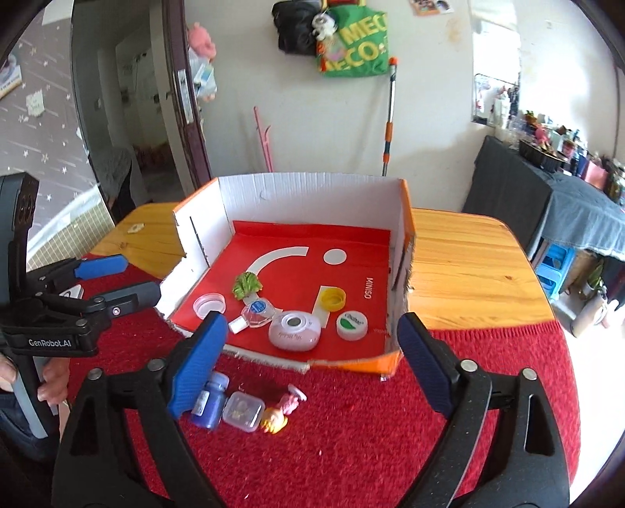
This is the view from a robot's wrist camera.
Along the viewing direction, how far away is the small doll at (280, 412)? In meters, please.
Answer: 0.17 m
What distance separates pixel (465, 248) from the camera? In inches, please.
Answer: 13 in
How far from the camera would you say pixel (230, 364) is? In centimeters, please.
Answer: 23 cm
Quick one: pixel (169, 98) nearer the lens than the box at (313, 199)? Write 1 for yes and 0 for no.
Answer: 0
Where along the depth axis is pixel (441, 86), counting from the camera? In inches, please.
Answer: 34 in
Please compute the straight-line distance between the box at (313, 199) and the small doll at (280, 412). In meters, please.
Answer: 0.27 m
